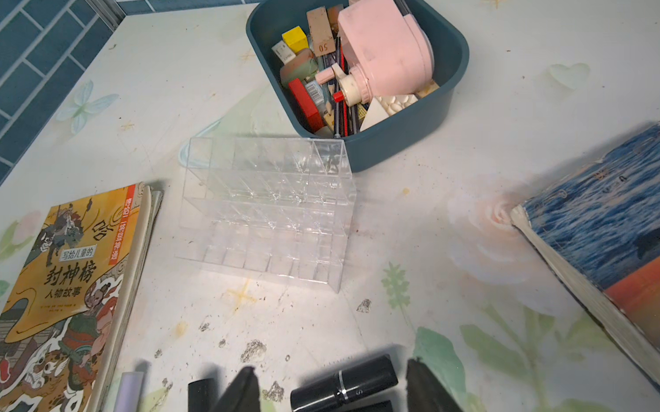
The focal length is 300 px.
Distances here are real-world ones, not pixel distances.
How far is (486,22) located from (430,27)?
119 millimetres

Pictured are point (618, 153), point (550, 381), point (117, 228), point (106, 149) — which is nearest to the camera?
point (550, 381)

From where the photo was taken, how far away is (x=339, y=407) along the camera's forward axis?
20.9 cm

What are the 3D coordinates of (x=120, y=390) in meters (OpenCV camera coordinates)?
(-0.182, 0.149, 0.254)

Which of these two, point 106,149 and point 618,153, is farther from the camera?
point 106,149

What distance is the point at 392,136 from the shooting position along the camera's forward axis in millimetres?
267

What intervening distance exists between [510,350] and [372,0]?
0.292 metres

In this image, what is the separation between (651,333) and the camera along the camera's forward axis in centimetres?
18.5

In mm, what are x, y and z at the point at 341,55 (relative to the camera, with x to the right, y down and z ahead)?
(13, -161, 340)

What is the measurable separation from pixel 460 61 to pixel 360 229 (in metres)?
0.159

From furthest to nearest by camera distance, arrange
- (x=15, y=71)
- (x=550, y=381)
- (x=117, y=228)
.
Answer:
(x=15, y=71) → (x=117, y=228) → (x=550, y=381)

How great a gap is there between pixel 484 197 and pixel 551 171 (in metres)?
0.060

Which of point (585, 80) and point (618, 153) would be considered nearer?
point (618, 153)

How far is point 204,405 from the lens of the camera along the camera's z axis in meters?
0.227

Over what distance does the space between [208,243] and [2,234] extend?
319mm

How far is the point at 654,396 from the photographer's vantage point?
187 millimetres

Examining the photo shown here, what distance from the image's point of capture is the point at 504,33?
34.1cm

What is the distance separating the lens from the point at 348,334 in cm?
24.0

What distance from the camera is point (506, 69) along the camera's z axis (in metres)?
0.319

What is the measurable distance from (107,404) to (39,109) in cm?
53.5

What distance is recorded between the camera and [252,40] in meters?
0.328

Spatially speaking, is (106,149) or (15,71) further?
(15,71)

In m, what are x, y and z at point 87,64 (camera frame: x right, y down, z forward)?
(-0.491, -0.268, 0.592)
